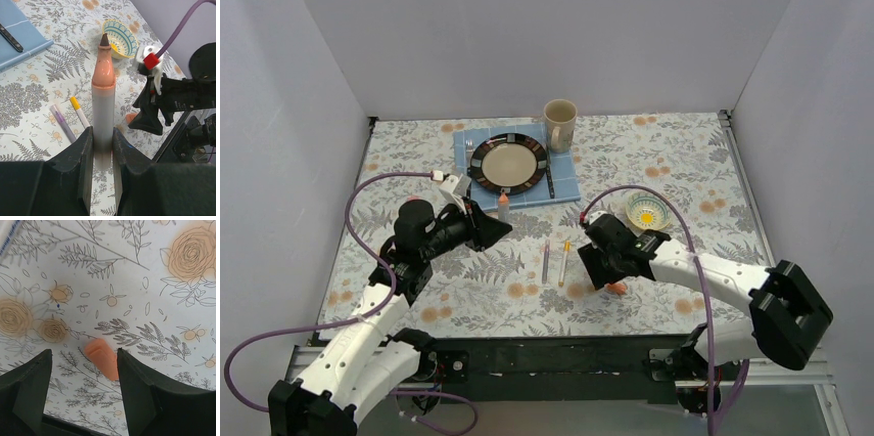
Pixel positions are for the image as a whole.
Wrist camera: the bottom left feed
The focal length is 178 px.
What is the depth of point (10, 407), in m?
0.067
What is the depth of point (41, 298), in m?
0.162
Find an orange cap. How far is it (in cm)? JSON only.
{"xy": [101, 357], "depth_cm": 17.4}
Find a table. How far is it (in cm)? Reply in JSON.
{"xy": [153, 278], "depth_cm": 15.5}
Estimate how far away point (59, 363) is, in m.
0.193
